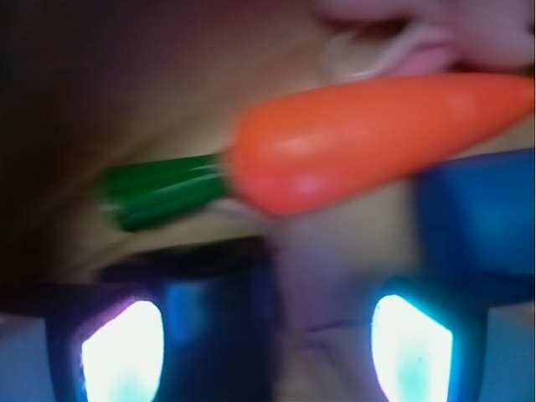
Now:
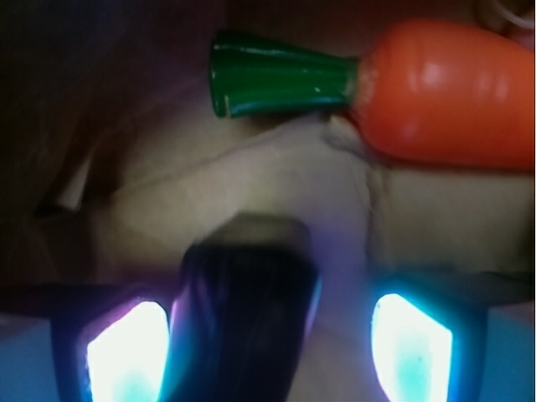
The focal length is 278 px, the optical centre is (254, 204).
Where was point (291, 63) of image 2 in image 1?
moved
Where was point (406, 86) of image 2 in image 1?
moved
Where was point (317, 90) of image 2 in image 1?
moved
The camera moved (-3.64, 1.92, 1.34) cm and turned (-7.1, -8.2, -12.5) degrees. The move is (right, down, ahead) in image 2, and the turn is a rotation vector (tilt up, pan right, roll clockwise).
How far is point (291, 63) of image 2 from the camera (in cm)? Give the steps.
In image 1: it moved, so can't triangulate
Estimated depth ≈ 6.7 cm
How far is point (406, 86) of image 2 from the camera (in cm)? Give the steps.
In image 1: it moved, so can't triangulate
Estimated depth ≈ 5.9 cm
